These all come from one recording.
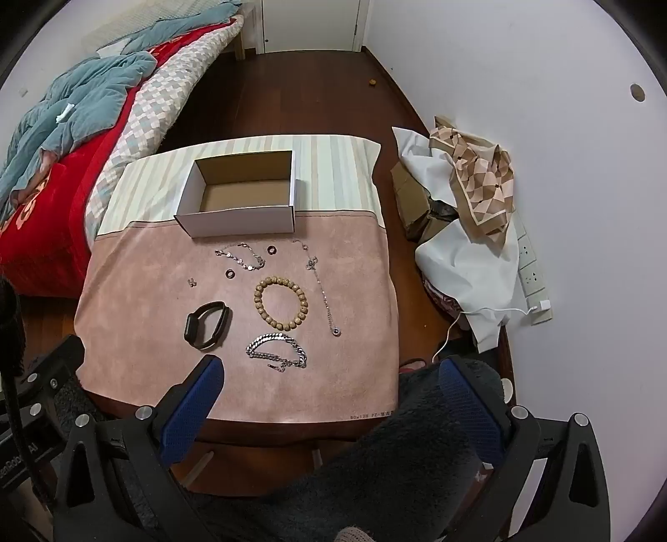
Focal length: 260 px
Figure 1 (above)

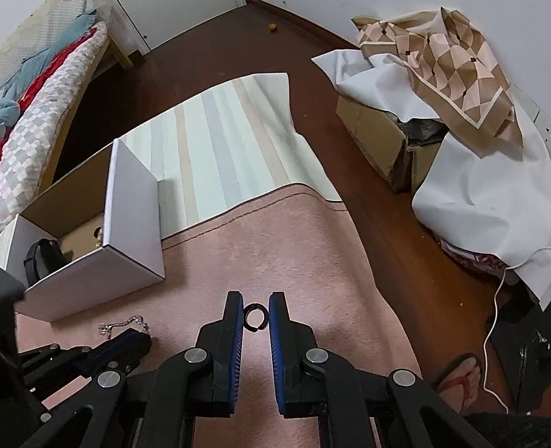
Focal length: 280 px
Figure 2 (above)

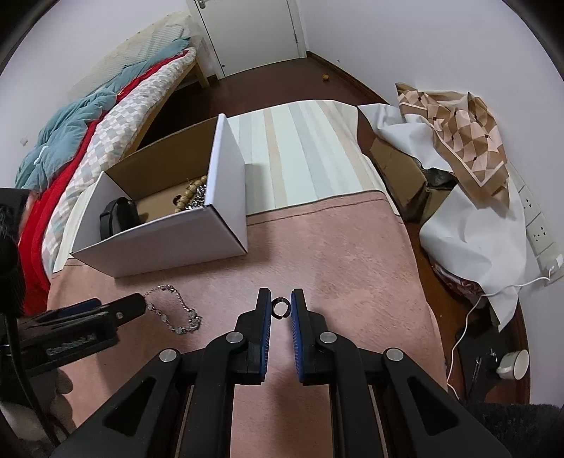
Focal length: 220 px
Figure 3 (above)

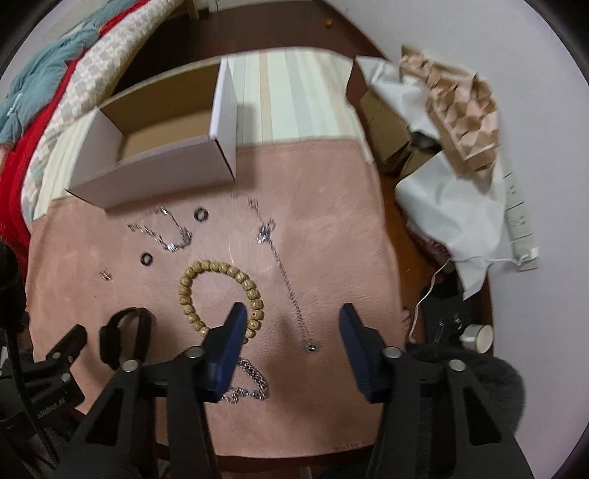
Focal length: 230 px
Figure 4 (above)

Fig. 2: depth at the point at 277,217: 224 mm.
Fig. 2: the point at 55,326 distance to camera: 230 mm.
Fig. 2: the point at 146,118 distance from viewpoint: 1230 mm.
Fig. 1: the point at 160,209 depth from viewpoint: 395 mm.
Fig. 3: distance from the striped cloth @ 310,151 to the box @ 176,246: 175 mm.
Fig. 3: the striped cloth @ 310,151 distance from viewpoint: 232 mm.
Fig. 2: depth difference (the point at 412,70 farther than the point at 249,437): 429 mm.
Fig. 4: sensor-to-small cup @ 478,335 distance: 477 mm.
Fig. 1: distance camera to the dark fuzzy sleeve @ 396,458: 243 mm.
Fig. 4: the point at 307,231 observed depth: 201 mm.
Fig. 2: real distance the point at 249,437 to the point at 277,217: 165 mm.
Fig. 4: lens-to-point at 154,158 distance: 148 mm.
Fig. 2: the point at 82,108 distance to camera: 1645 mm.
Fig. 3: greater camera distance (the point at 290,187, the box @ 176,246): The point at 290,187.
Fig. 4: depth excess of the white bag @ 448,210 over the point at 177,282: 300 mm.
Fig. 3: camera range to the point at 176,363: 58 mm.
